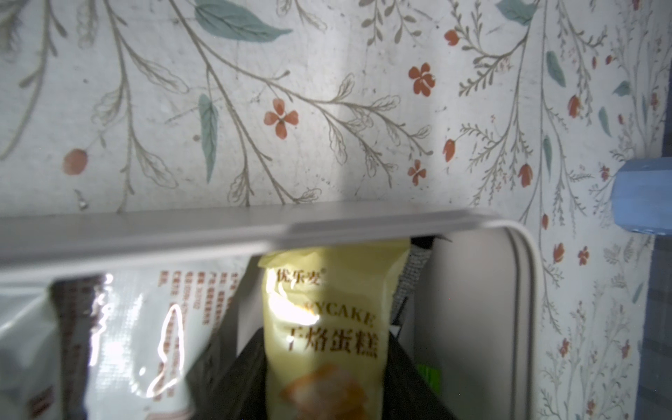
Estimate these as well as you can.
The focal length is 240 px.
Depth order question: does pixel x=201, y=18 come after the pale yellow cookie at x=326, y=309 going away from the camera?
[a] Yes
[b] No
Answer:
a
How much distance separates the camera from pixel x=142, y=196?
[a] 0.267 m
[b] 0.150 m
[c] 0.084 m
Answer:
c
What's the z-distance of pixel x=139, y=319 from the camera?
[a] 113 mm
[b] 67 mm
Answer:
b
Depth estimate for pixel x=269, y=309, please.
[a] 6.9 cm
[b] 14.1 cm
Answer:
a
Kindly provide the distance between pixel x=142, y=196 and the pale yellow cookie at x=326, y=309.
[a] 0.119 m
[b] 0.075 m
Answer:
b
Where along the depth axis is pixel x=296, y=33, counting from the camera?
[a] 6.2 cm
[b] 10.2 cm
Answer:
b
